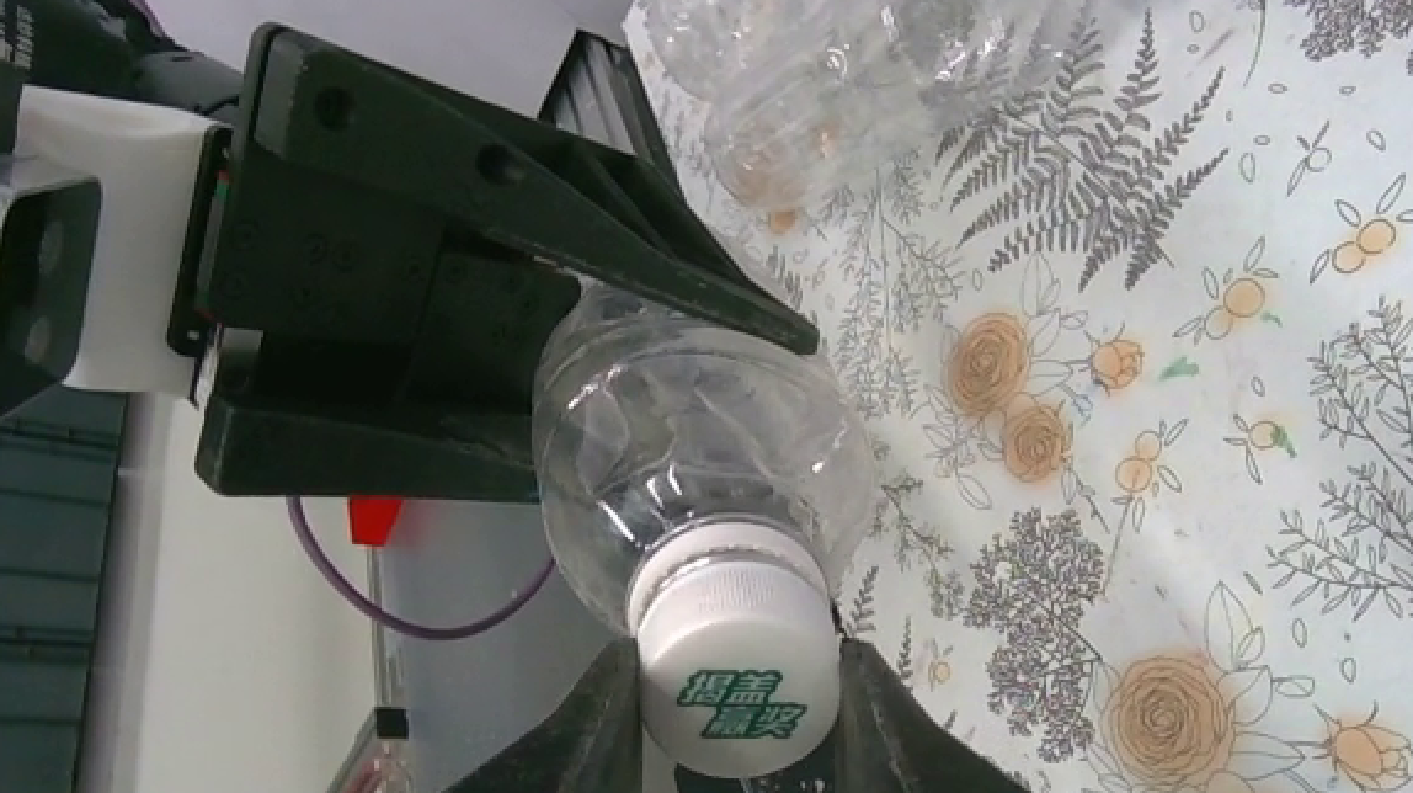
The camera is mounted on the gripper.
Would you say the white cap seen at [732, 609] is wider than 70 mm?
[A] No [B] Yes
A

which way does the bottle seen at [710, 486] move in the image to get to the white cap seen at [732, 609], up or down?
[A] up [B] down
B

